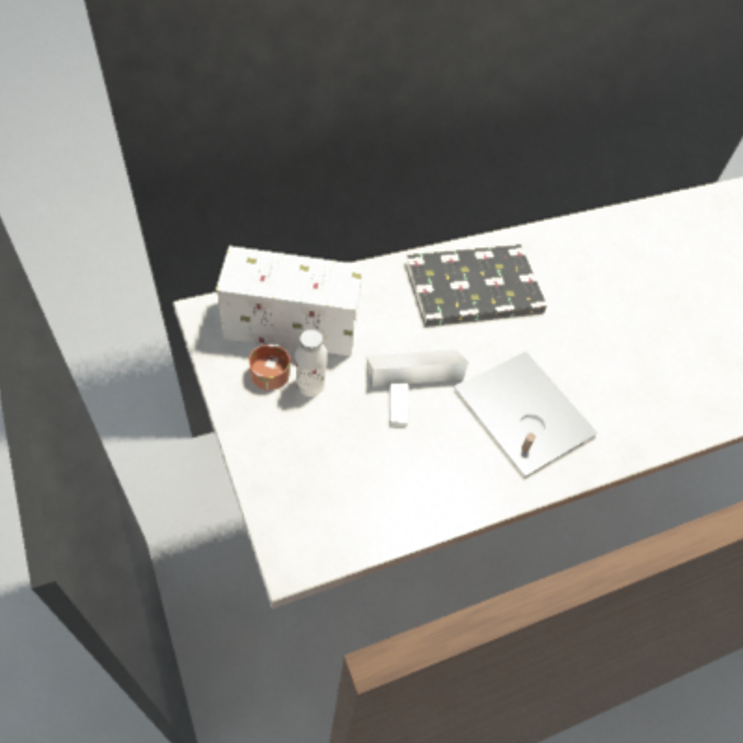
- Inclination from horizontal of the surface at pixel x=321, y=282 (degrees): 0
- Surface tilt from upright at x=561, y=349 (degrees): 90
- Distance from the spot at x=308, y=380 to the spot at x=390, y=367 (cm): 12.4
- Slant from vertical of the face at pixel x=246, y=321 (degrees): 0
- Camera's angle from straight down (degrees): 36
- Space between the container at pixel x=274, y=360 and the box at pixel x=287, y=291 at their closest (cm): 2.4
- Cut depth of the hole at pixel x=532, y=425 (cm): 0.8
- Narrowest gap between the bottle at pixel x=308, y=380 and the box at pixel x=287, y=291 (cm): 4.1
